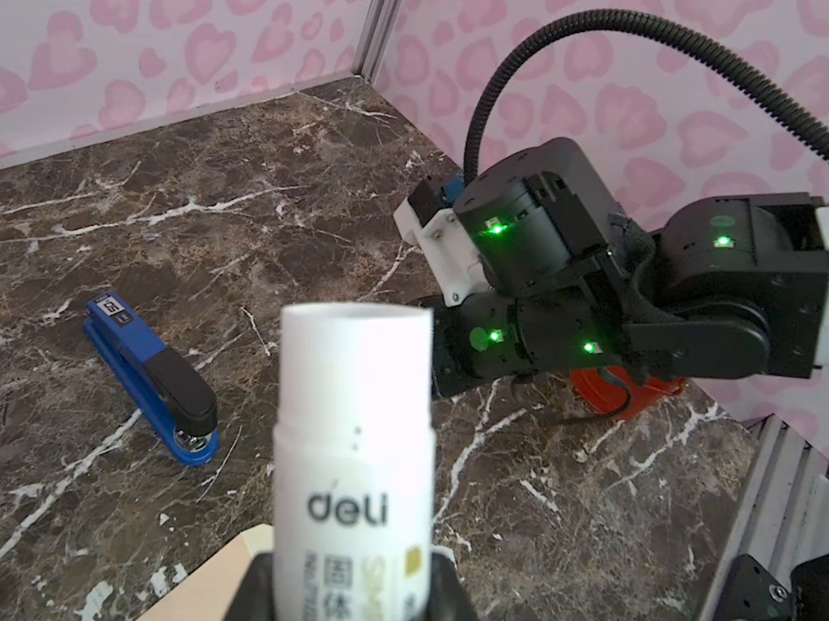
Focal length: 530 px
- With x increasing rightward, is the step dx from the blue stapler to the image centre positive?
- Yes
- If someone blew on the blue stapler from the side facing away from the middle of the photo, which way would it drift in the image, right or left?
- Right
